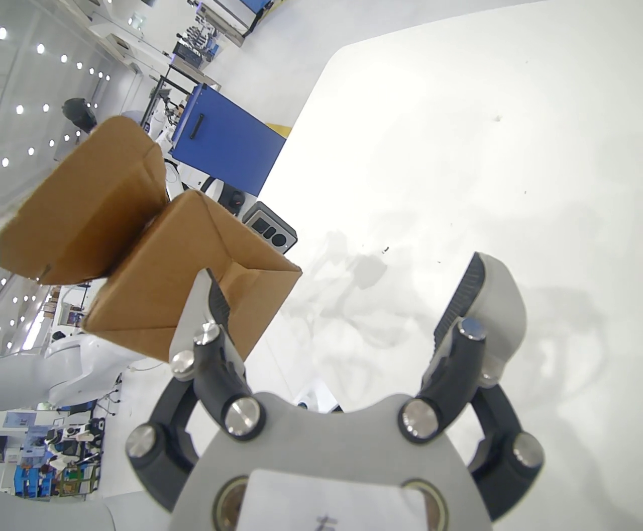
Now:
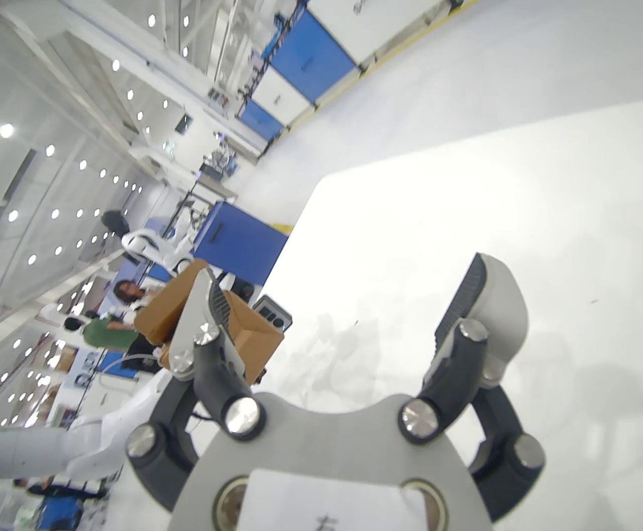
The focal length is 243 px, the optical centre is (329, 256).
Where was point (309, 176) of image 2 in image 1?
[309, 61]
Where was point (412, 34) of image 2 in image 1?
out of view
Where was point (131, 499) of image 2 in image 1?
[145, 383]
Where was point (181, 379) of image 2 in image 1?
on the gripper
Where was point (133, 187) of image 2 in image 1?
[100, 75]
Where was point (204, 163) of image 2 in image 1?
[178, 42]
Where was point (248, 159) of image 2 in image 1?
[231, 37]
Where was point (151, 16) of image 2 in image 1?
out of view
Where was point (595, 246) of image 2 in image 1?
out of view
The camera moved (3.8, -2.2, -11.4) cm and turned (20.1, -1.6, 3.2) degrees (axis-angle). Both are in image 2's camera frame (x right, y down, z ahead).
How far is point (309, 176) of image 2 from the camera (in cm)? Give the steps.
Match in image 1: (309, 61)
Lens distortion: too large to triangulate
Depth by eye ≈ 313.3 cm
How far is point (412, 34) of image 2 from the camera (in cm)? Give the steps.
Match in image 1: out of view, so can't triangulate
Depth by eye ≈ 295.3 cm
